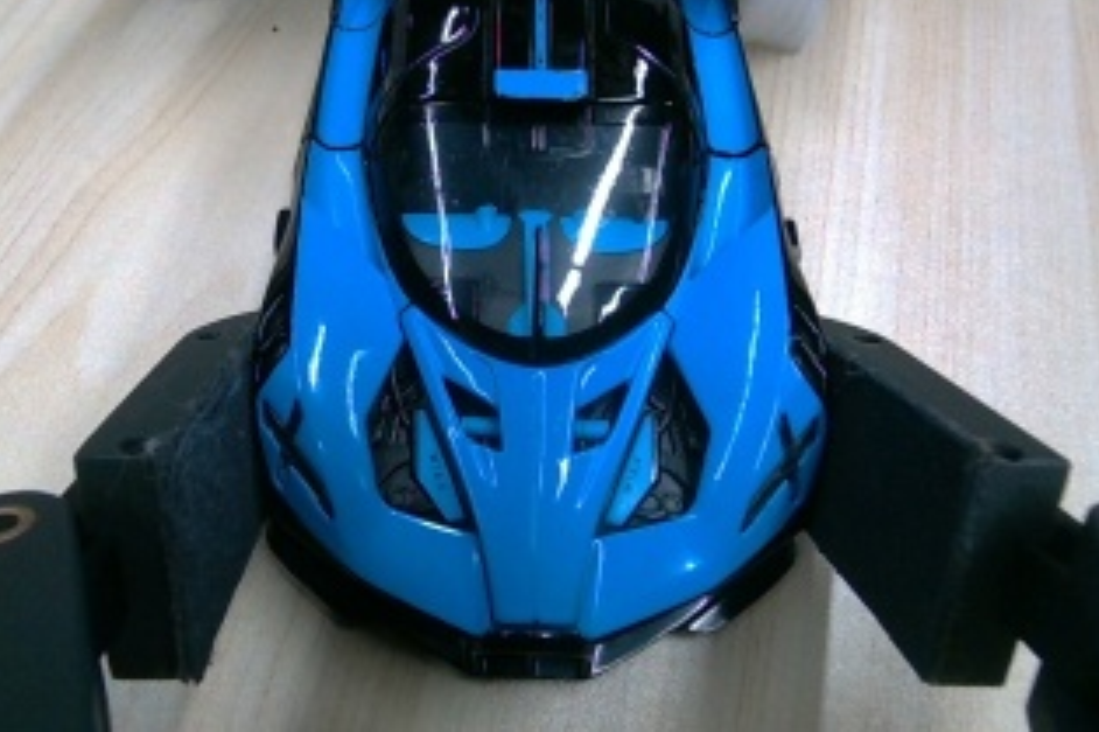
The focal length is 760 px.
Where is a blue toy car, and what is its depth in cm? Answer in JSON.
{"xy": [537, 355], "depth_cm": 7.8}
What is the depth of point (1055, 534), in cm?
6.3
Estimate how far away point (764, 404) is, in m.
0.077
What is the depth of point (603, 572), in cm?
8.4
